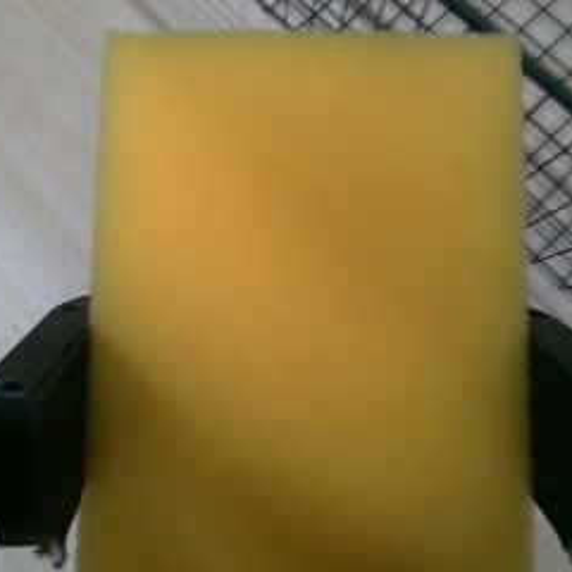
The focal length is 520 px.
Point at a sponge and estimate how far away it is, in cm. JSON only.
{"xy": [311, 296], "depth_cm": 7.6}
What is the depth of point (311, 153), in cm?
7.7
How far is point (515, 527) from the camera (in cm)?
7.6
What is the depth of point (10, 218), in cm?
20.8
